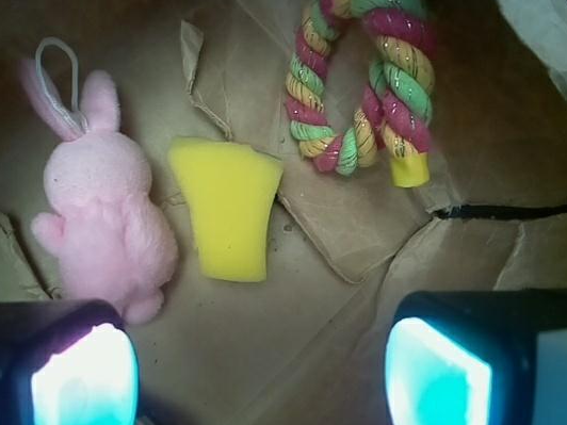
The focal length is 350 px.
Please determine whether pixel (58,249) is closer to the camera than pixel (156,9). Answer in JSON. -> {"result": true}
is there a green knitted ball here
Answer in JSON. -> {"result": false}
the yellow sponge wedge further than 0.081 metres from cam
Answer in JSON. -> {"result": true}
